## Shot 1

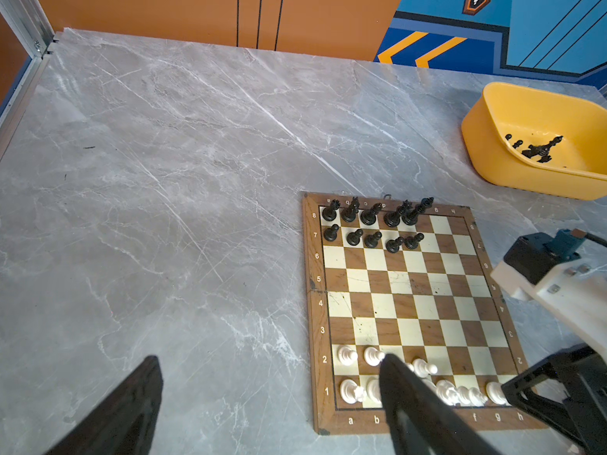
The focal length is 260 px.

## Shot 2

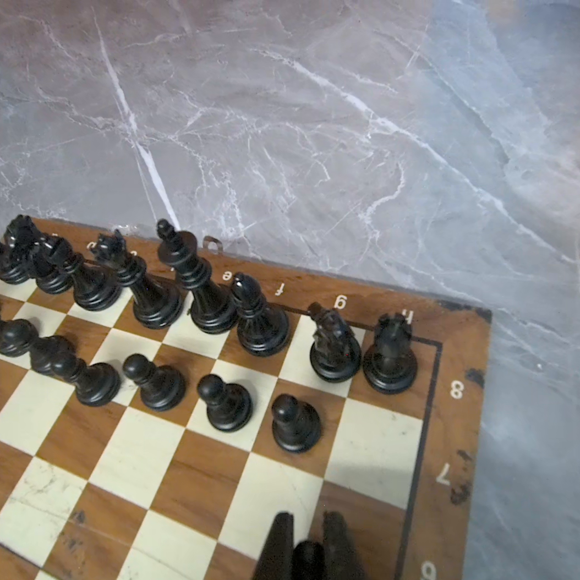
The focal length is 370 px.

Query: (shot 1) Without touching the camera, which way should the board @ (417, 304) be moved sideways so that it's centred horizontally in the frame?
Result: Left
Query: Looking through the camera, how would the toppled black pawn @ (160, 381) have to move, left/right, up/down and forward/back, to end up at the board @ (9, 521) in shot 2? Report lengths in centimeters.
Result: 4.9cm to the left / 4.3cm down / 0.4cm back
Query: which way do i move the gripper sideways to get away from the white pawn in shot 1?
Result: Left
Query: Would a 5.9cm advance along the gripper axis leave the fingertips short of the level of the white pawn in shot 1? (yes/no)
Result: Yes
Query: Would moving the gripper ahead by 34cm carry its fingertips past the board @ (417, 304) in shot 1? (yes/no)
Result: Yes
